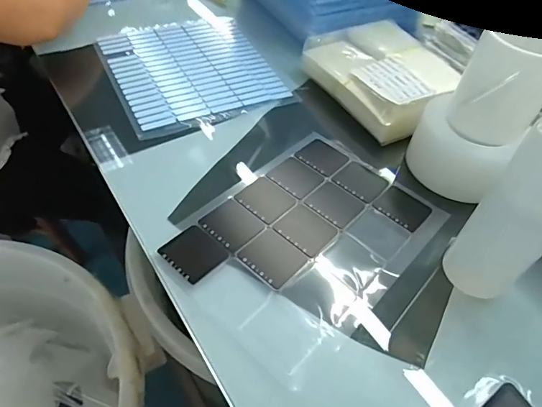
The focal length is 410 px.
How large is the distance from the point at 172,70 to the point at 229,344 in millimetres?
436

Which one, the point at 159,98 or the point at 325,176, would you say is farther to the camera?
the point at 159,98

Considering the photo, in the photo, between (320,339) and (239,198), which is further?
(239,198)

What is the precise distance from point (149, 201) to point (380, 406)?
1.001 ft

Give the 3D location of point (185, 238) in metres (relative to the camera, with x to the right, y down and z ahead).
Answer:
(-0.087, 0.036, 0.420)

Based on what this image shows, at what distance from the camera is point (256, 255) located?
41.1 centimetres

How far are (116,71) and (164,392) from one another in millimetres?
459

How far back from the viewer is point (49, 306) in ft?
2.27

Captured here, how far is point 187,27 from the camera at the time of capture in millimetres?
707

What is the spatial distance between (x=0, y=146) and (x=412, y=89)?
0.72 m

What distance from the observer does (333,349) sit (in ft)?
1.16

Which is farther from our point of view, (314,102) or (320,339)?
(314,102)

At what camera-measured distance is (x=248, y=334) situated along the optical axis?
0.36 m

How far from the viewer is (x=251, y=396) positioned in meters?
0.33

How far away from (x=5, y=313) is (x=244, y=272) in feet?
1.72

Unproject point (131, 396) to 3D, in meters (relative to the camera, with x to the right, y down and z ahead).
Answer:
(-0.172, 0.238, 0.505)

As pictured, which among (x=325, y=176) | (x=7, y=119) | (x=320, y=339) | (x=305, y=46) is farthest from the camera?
(x=7, y=119)

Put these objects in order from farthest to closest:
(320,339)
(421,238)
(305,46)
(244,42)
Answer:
1. (244,42)
2. (305,46)
3. (421,238)
4. (320,339)

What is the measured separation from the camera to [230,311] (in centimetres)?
37.5

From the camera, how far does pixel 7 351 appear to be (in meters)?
0.61

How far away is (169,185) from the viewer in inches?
18.66

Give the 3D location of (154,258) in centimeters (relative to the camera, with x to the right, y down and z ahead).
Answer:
(-11.5, 5.4, 40.3)

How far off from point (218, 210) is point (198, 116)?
0.17 metres
